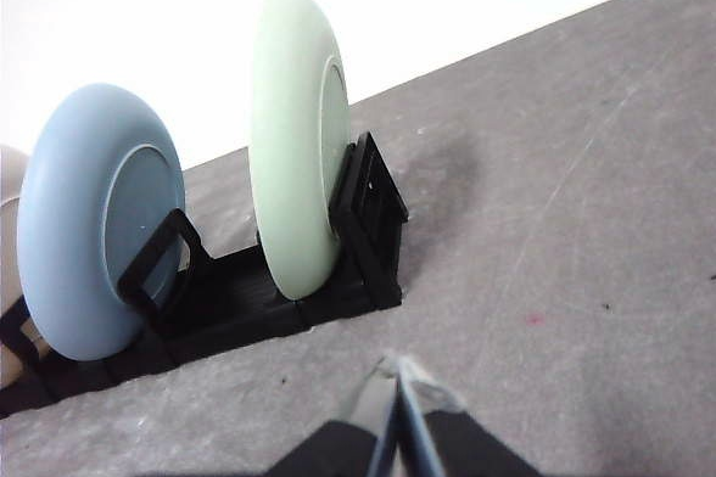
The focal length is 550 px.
1. Fingertips to the light blue plate at <104, 180>: how far? Use cm. Digits only.
28.6
